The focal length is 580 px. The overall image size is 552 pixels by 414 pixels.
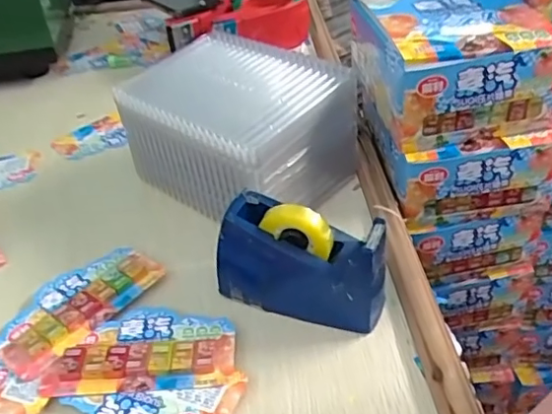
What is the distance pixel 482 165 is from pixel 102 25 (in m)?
0.767

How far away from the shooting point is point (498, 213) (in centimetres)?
59.2

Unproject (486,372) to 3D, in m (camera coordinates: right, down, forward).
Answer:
(0.273, 0.214, 0.748)

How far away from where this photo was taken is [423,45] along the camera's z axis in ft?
1.673

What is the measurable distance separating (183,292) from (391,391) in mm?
196

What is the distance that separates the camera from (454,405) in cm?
38.9

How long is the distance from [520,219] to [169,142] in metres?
0.372

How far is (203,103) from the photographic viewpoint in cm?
56.3

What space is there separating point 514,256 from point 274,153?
317 millimetres

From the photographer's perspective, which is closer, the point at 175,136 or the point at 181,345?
the point at 181,345

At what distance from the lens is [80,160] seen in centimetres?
69.0

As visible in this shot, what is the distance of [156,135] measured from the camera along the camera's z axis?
0.561 metres

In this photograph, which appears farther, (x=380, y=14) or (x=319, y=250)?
(x=380, y=14)

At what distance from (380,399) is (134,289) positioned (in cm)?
22.8

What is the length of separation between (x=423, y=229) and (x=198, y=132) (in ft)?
0.827

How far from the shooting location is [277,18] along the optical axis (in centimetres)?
83.4

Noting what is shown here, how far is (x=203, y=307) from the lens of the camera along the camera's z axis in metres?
0.496

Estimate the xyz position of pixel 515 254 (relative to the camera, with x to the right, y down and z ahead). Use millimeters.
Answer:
(263, 53, 636)

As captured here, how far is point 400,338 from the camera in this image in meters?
0.459

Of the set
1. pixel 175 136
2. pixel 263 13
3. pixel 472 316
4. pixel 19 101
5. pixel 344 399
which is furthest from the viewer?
pixel 19 101

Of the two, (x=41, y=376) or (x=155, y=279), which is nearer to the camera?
(x=41, y=376)

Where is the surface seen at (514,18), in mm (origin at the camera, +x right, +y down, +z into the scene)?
(224, -178, 543)

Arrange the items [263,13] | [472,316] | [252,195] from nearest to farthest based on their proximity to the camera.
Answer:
[252,195]
[472,316]
[263,13]
